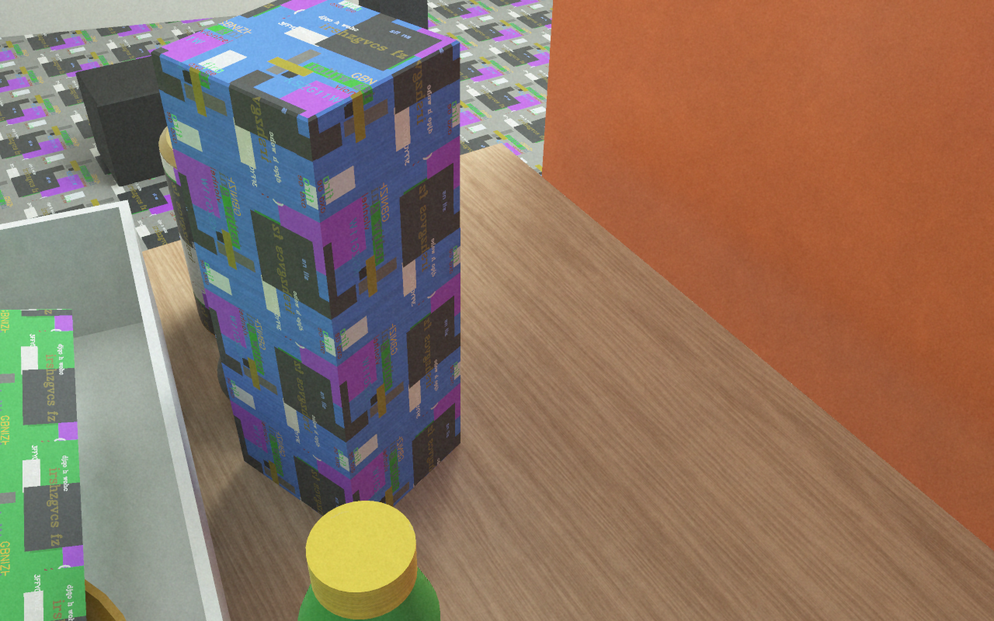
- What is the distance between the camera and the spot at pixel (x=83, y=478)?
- From the lens, the spot at pixel (x=83, y=478) is about 16.4 inches away.
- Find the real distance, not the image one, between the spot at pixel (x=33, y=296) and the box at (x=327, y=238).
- Taking depth into account, the spot at pixel (x=33, y=296) and the box at (x=327, y=238) are 9.4 inches apart.
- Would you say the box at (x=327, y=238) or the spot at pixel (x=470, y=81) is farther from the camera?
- Between the box at (x=327, y=238) and the spot at pixel (x=470, y=81), the more distant from the lens is the spot at pixel (x=470, y=81).
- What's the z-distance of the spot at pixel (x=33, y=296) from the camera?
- The photo places the spot at pixel (x=33, y=296) at a depth of 18.2 inches.
